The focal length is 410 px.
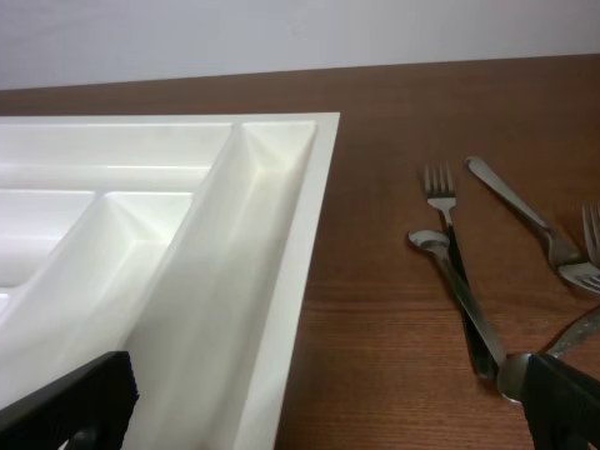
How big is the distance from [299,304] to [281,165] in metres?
0.201

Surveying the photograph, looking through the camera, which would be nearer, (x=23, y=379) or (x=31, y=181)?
(x=23, y=379)

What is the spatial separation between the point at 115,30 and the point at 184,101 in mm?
161

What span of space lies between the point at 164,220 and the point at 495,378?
0.838ft

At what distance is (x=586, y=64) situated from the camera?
49.3 cm

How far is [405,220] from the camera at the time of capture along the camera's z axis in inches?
12.74

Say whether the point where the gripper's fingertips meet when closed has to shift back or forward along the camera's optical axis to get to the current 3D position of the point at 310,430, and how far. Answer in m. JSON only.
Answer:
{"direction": "forward", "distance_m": 0.121}

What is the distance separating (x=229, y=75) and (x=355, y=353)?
0.469 meters

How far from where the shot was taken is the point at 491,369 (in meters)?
0.226

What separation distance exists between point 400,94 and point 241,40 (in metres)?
0.238

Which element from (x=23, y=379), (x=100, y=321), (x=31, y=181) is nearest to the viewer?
(x=23, y=379)

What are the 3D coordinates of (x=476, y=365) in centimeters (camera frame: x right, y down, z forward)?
(10.3, 8.2, 22.9)

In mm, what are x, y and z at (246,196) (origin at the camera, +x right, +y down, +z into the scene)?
(-47, -26, 372)

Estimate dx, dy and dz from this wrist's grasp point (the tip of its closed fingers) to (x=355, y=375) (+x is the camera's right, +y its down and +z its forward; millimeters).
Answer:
(27, 53, 140)

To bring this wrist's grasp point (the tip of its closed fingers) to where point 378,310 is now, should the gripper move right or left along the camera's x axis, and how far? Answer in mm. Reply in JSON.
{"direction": "right", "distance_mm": 46}

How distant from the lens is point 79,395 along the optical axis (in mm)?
78

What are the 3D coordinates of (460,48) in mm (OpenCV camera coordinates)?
(219, -241, 537)

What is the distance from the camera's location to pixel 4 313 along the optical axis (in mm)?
245

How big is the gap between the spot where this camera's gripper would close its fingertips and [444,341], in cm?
17.4

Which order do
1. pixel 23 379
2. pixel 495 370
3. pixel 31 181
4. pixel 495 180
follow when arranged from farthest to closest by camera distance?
pixel 31 181 → pixel 495 180 → pixel 23 379 → pixel 495 370

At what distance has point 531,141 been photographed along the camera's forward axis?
0.383 m

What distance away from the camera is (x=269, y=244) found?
0.323 meters

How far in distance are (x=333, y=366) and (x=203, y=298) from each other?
0.107 meters

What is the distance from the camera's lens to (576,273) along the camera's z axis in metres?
0.266

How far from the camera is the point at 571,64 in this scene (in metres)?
0.497

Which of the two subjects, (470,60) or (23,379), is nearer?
(23,379)
